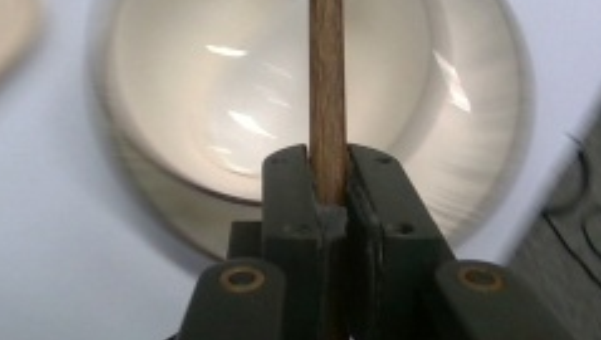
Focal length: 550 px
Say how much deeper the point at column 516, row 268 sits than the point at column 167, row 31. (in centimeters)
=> ~69.8 centimeters
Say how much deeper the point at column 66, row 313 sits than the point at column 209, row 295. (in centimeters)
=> ~15.2 centimeters
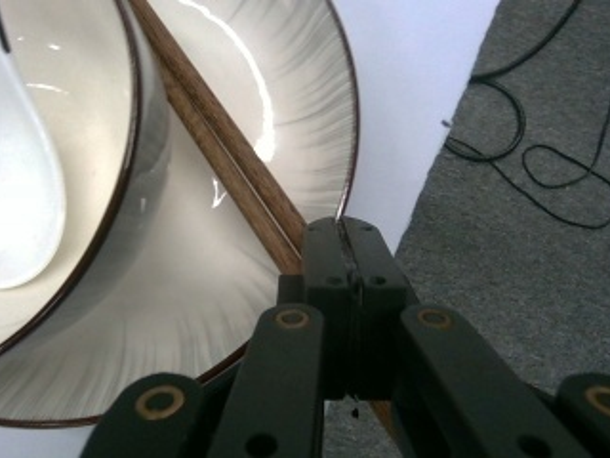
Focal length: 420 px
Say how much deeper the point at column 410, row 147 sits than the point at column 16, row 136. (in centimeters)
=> ~4.7 centimeters
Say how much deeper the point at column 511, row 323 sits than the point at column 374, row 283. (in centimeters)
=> ~69.6 centimeters
